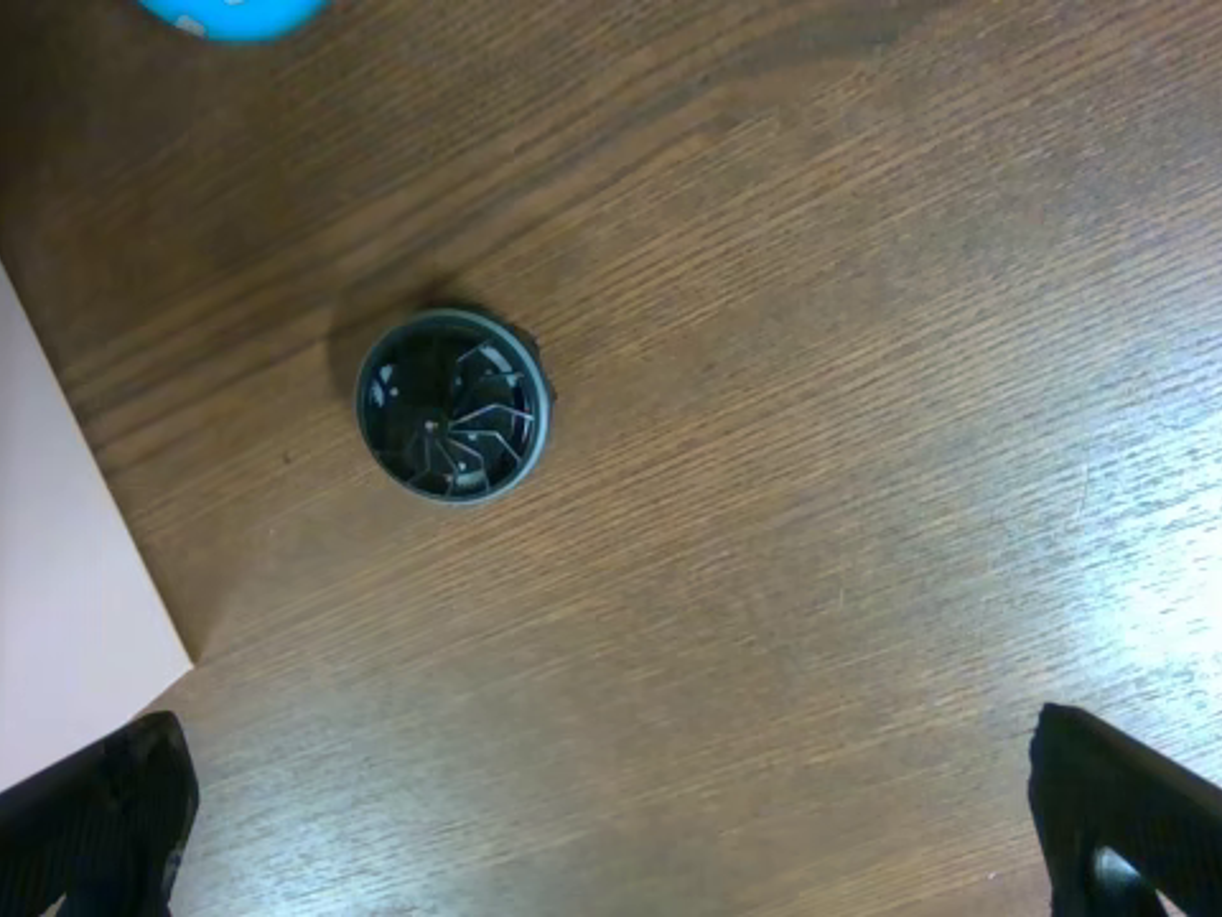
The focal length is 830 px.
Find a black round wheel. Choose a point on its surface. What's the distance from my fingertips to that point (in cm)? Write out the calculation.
Where the fingertips would meet: at (586, 759), depth ≈ 9.5 cm
Black round wheel: at (451, 378), depth ≈ 21.5 cm
Forward = object depth − fingertip depth = 21.5 − 9.5 = 12.0 cm
Right of the fingertips ≈ -3.5 cm
Down from the fingertips ≈ -5.5 cm
Distance = √(forward² + right² + down²) = √(12.0² + (-3.5)² + (-5.5)²) = 13.7 cm
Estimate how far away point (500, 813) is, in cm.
27.8
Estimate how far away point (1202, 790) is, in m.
0.07
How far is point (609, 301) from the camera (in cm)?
22.9
